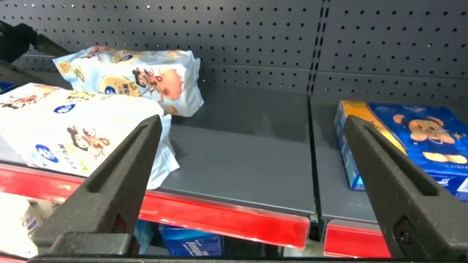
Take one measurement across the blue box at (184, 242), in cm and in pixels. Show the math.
Physical span ≈ 15.1 cm
Edges: (163, 239), (222, 249)
Span in pixels = √((222 − 163)² + (249 − 239)²) = 60 px
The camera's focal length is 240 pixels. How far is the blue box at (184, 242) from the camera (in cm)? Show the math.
Distance = focal length × physical span / span in pixels = 240 × 15.1 / 60 = 60.4 cm
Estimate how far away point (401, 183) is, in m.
0.082
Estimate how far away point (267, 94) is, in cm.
51.4
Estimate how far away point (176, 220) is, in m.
0.318
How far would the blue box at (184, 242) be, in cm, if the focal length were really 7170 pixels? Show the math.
Distance = focal length × physical span / span in pixels = 7170 × 15.1 / 60 = 1804.5 cm
